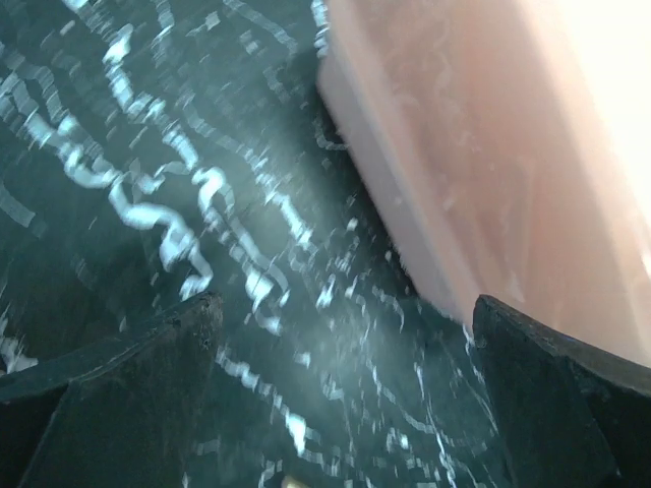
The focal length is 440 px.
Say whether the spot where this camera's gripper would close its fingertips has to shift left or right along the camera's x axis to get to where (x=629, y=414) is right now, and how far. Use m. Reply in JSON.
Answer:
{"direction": "right", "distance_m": 0.040}

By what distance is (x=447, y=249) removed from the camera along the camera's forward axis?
0.233m

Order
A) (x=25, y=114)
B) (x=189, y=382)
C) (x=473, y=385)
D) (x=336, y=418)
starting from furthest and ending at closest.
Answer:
(x=473, y=385) → (x=336, y=418) → (x=25, y=114) → (x=189, y=382)

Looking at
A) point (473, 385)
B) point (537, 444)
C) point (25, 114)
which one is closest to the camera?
point (537, 444)

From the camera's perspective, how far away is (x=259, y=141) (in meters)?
0.307

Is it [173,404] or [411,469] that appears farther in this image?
[411,469]

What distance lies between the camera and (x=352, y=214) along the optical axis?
325mm

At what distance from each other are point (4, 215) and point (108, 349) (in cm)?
23.5

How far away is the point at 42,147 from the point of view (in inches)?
10.94

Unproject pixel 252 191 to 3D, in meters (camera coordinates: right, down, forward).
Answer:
(-0.050, -0.036, 0.308)

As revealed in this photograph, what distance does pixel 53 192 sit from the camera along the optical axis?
0.919ft

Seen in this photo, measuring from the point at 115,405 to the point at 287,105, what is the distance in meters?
0.260

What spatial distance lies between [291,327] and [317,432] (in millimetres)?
83

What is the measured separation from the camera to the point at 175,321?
4.49 inches

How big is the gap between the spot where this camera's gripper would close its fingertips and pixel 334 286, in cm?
17.5

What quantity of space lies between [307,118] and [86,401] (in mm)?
267

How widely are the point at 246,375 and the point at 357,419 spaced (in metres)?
0.092

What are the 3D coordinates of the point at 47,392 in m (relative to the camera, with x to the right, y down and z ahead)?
(-0.042, 0.023, 0.068)

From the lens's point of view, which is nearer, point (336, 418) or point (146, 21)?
point (146, 21)

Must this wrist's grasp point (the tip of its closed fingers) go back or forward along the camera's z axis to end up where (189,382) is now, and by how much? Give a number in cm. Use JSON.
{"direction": "back", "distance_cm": 2.6}

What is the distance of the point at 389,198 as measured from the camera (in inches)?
11.32

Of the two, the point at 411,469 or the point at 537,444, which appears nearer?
the point at 537,444

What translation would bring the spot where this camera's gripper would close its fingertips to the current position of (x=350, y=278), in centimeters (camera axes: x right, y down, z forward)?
(1.2, 0.6, 17.7)

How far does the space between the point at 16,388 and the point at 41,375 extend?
0.010 meters

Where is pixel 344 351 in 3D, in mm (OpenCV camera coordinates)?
(14, 80, 328)

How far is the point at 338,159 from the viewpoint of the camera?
32.1 centimetres

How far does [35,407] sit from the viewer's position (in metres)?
0.064
